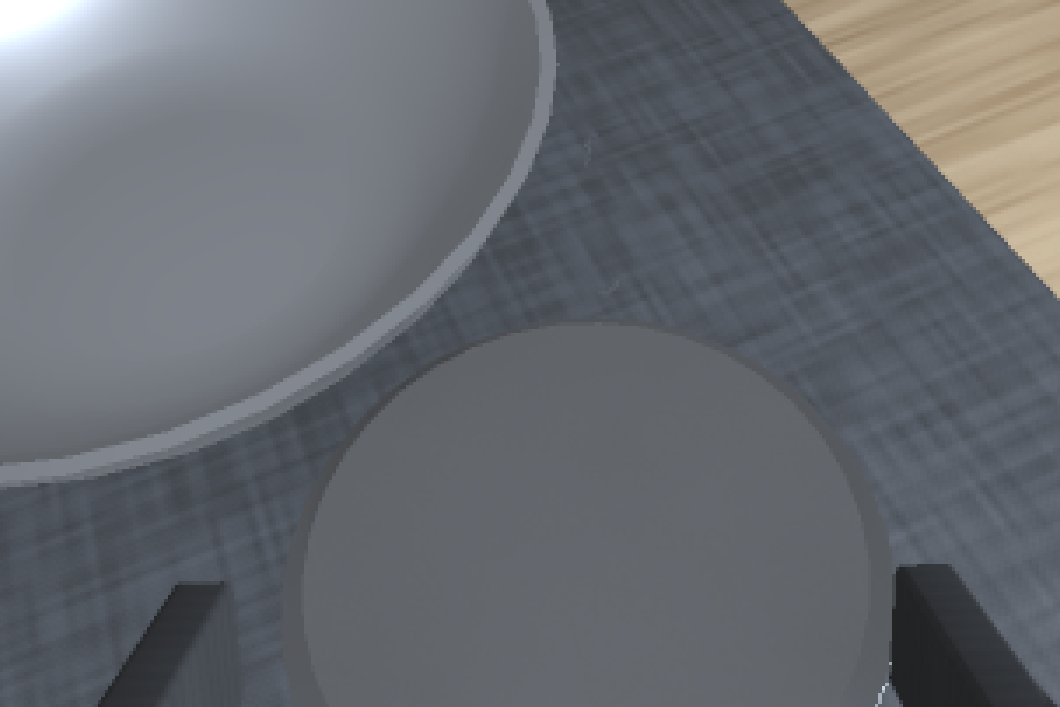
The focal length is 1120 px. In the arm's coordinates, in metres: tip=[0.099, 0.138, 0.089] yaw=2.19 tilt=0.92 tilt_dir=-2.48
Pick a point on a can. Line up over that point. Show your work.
Can: pixel (589, 624)
Going straight down, the gripper lands at: (573, 670)
Error right in the image ≈ 0.003 m
Error up in the image ≈ 0.005 m
Image right, in the arm's axes = (cos(yaw), sin(yaw)) = (cos(2.19), sin(2.19)) = (-0.580, 0.814)
Image up, in the arm's axes = (-sin(yaw), cos(yaw)) = (-0.814, -0.580)
Move = error right × image right + error up × image up = 0.003 × (-0.580, 0.814) + 0.005 × (-0.814, -0.580) = (-0.006, 0.000) m
Goal = tip + move = (0.099, 0.138) + (-0.006, 0.000) = (0.093, 0.138) m
Distance to move = √((-0.006)² + 0.000²) = 0.006 m
Lined up before the move (within 0.02 m)? 0.006 < 0.02, so yes
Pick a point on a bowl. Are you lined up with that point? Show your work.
Bowl: pixel (103, 169)
Going straight down, the gripper lands at: (573, 670)
Error right in the image ≈ -0.105 m
Error up in the image ≈ 0.130 m
Image right, in the arm's axes = (cos(yaw), sin(yaw)) = (cos(2.19), sin(2.19)) = (-0.580, 0.814)
Image up, in the arm's axes = (-sin(yaw), cos(yaw)) = (-0.814, -0.580)
Move = error right × image right + error up × image up = -0.105 × (-0.580, 0.814) + 0.130 × (-0.814, -0.580) = (-0.045, -0.161) m
Goal = tip + move = (0.099, 0.138) + (-0.045, -0.161) = (0.054, -0.023) m
Distance to move = √((-0.045)² + (-0.161)²) = 0.167 m
Lined up (within 0.02 m)? 0.167 ≥ 0.02, so no
